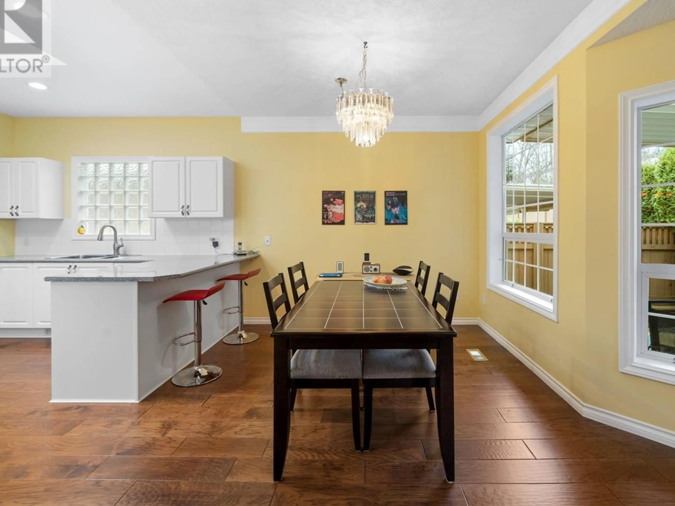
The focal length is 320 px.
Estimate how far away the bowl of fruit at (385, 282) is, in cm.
263.5
